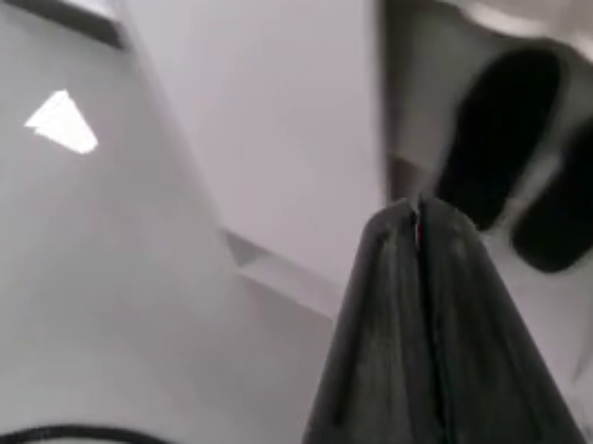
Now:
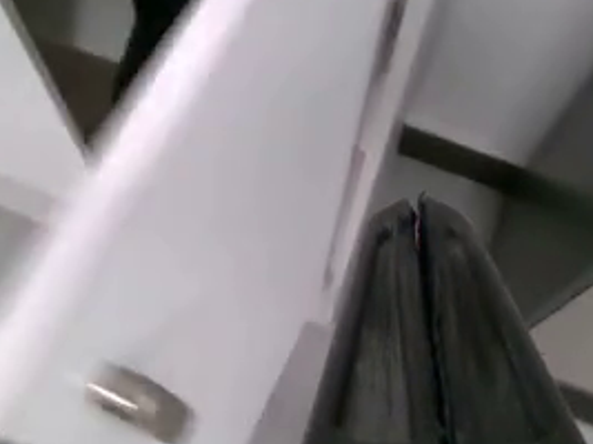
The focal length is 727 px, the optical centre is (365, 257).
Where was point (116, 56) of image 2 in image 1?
[433, 168]
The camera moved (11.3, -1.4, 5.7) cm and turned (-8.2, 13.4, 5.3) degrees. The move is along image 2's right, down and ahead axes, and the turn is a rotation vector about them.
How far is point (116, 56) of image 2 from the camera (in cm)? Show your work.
In image 1: (433, 168)
Lens distortion: small
Corrected for the turn = (433, 168) rotated by (8.2, -13.4, -5.3) degrees = (248, 60)
Shift in x = 248 - 116 = 132 px
Pixels from centre = 248 - 365 = -117 px
Depth = (focal length * move right - pixels from centre * move ahead) / shift = (727 * 11.3 - (-117) * 5.7) / 132 = (8215.1 - (-666.9)) / 132 = 8882 / 132 = 67.3 cm
